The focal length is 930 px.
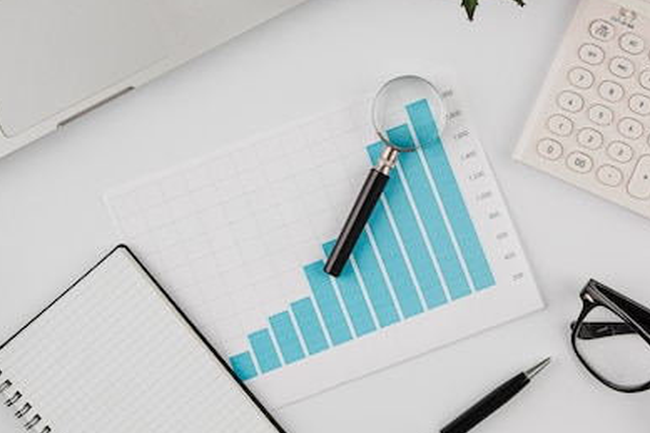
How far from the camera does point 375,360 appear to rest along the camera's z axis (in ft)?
2.72

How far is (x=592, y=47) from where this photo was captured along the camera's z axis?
81cm

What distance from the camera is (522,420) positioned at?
84 cm

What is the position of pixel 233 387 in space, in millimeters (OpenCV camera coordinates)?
(-81, 149, 818)

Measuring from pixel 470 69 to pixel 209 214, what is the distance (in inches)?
10.4

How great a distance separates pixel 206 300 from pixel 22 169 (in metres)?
0.20

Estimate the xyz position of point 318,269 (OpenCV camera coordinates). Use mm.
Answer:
(-6, 47, 829)

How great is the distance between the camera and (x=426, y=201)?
0.83 metres

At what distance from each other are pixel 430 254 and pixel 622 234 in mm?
171

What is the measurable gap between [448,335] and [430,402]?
0.20 feet

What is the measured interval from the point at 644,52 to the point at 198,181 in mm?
403

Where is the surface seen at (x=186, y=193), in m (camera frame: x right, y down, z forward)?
(-0.12, -0.02, 0.82)

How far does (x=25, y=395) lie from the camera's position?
0.82m

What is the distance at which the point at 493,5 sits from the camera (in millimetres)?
823

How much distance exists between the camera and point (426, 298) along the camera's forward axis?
32.6 inches

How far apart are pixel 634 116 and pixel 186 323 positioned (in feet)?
1.41

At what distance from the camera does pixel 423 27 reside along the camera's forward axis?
32.4 inches

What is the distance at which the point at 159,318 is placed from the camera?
819mm
